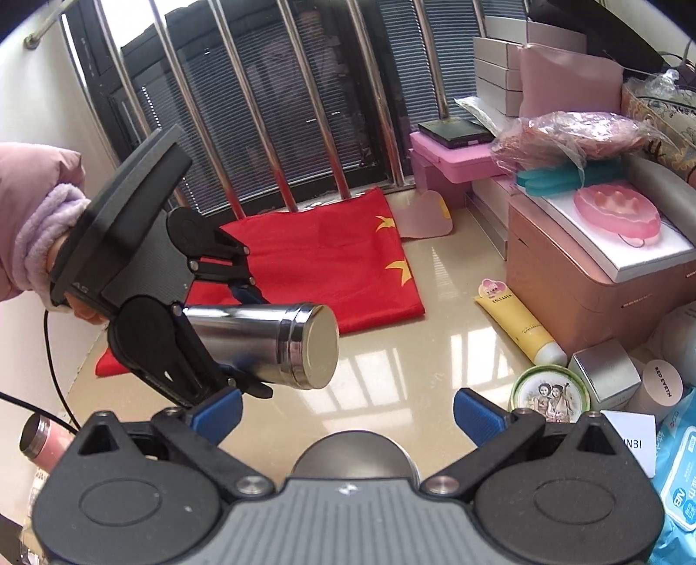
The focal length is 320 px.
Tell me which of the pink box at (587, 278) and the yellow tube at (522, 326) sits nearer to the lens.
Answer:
pink box
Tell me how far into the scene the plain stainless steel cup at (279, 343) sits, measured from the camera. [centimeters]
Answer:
20.5
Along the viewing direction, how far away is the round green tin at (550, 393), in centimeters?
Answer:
24.2
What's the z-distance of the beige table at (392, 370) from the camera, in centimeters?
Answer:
35.8
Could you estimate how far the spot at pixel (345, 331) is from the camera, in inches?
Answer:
16.4
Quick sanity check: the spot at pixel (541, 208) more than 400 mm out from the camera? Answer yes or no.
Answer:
No.
